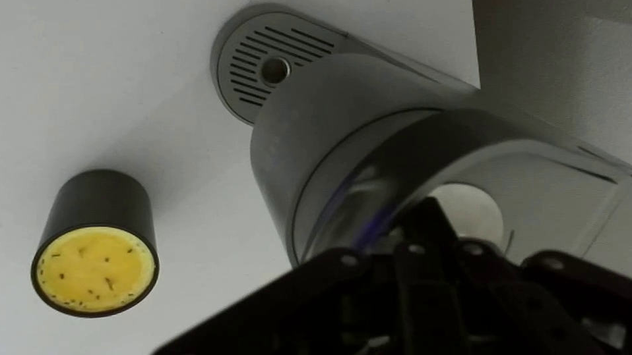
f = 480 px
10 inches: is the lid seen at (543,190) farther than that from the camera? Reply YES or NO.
NO

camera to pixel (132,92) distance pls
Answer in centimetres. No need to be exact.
about 42 centimetres

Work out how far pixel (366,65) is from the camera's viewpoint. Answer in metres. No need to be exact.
about 0.25 metres

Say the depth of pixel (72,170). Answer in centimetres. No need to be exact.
about 44 centimetres

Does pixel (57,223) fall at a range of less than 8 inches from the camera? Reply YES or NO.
NO

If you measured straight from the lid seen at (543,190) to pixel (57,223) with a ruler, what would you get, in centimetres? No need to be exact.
about 34 centimetres

